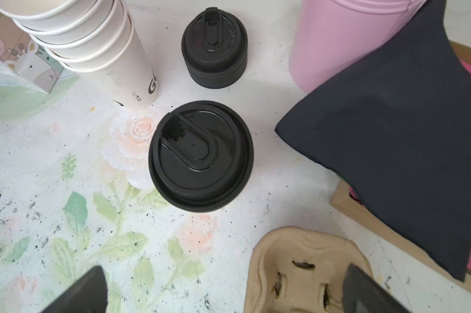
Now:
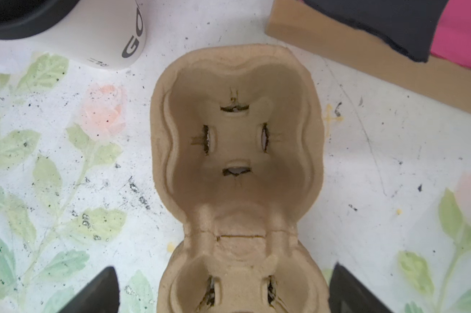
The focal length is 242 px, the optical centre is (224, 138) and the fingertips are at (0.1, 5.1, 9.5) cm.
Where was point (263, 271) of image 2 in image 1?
out of view
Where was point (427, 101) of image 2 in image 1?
[470, 298]
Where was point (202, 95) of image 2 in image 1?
[280, 249]
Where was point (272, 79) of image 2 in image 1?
[338, 257]
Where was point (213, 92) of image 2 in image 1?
[291, 252]
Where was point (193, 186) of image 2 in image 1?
out of view
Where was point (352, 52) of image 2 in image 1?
[401, 243]
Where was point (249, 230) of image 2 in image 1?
out of view
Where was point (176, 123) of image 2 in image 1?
[266, 276]
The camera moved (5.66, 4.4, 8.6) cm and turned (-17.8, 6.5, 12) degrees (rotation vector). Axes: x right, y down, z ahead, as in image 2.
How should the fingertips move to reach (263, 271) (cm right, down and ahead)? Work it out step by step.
Match in image 1: out of view, so can't triangulate
Estimated depth ≈ 15.8 cm
Right of the camera ≈ 2.6 cm
Down from the camera ≈ 8.1 cm
Offset = (right, down, depth) - fingertips = (2.6, 8.1, 15.8) - (0.1, 5.1, 9.5) = (2.5, 3.0, 6.3) cm
Would closing now pinch that exact spot? no
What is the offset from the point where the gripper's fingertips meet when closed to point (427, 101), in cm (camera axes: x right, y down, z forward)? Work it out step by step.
Match in image 1: (470, 298)
Lens distortion: small, but non-square pixels can throw off triangulation
Estimated depth ≈ 20.8 cm
Right of the camera ≈ 17.5 cm
Down from the camera ≈ -2.9 cm
Offset = (right, down, depth) - fingertips = (17.5, -2.9, 20.8) - (0.1, 5.1, 9.5) = (17.4, -8.0, 11.3) cm
Would closing now pinch that exact spot? no
